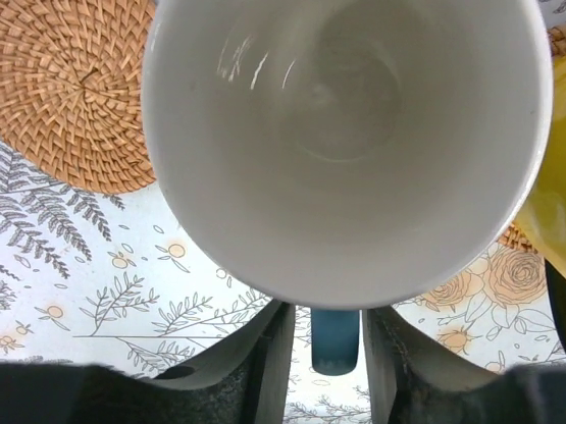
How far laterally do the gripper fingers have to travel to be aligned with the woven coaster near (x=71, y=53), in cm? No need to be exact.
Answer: Just about 11cm left.
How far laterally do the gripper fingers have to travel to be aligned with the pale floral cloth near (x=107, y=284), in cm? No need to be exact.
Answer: Just about 12cm left.
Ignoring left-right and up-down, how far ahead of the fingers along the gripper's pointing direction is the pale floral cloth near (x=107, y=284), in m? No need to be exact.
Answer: 0.05m along the approach axis.
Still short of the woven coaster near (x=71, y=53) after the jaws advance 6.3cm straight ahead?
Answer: Yep.
